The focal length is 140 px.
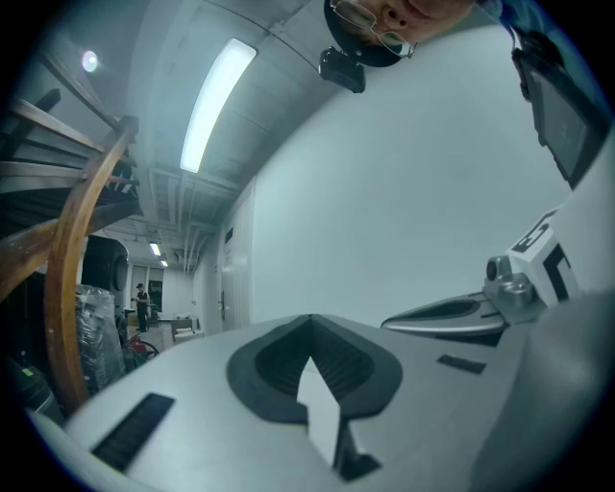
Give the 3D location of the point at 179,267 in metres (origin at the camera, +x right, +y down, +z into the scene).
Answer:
(-2.945, 0.501, 2.601)

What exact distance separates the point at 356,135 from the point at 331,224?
0.340m

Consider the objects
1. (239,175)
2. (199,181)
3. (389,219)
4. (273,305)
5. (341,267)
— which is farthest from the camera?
(239,175)

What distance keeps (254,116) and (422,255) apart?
127.6 centimetres

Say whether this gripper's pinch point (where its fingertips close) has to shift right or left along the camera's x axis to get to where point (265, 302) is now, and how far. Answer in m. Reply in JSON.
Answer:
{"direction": "left", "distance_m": 0.222}

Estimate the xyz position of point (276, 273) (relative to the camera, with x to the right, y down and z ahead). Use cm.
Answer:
(-14.9, 12.6, 63.5)

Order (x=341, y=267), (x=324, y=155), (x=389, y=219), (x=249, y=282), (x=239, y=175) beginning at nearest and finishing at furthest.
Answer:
1. (x=389, y=219)
2. (x=341, y=267)
3. (x=324, y=155)
4. (x=249, y=282)
5. (x=239, y=175)

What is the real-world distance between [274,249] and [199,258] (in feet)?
9.474

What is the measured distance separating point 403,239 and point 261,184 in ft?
2.951

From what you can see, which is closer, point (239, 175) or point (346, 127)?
point (346, 127)

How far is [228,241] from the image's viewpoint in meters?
1.253

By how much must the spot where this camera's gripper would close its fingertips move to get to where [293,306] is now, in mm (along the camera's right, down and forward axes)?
(-68, 178, 416)

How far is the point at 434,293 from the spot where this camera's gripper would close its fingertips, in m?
0.289

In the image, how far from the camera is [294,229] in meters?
0.588

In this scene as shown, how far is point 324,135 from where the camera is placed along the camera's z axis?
1.788 ft

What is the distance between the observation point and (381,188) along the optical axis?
35.7cm

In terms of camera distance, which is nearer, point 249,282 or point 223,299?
point 249,282

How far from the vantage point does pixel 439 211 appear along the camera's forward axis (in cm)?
25.1

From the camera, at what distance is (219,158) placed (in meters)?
1.075

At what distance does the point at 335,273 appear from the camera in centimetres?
42.2

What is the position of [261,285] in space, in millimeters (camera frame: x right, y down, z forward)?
(-243, 207, 707)

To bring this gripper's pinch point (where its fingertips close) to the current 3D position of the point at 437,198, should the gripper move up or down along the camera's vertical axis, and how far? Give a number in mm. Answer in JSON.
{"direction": "up", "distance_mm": 161}

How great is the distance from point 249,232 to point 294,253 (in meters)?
0.498

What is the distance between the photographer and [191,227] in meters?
1.691

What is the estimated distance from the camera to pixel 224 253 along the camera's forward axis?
1301mm

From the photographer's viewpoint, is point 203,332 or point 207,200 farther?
point 203,332

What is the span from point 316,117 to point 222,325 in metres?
1.764
